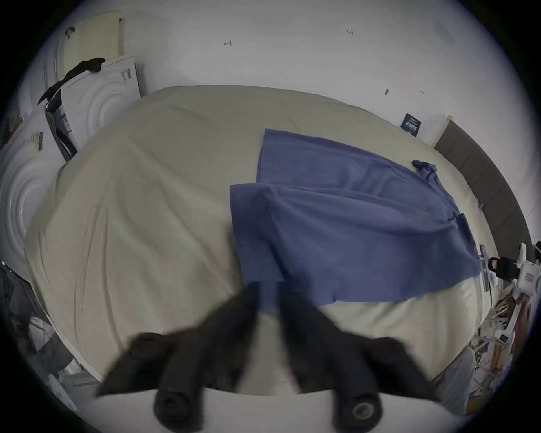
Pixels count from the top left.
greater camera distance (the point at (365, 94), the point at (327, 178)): the point at (365, 94)
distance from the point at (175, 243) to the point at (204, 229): 39 millimetres
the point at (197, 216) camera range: 188 millimetres
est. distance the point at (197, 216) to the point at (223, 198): 42 millimetres
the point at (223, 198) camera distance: 206 millimetres
